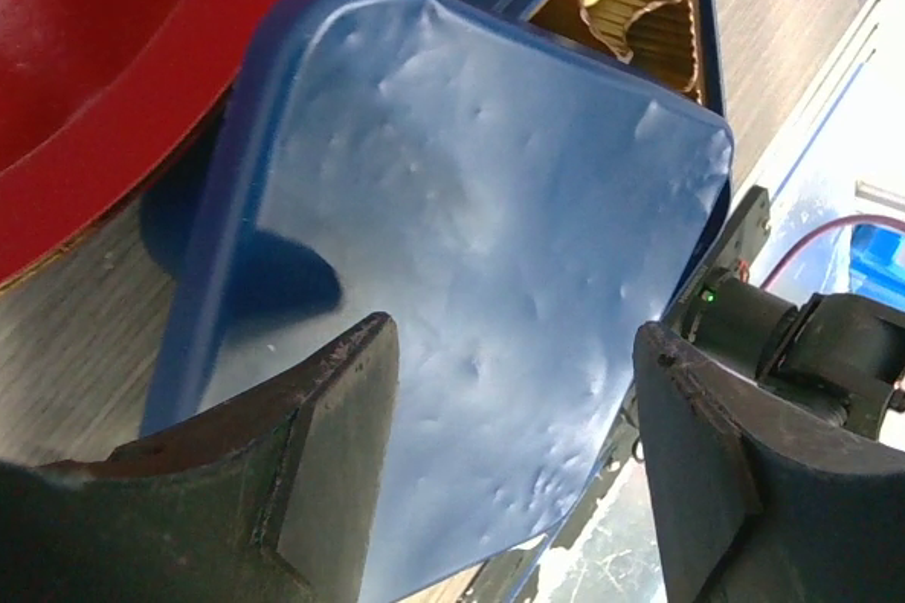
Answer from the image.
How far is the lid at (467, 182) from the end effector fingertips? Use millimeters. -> About 34 millimetres
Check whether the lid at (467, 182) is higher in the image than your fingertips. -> Yes
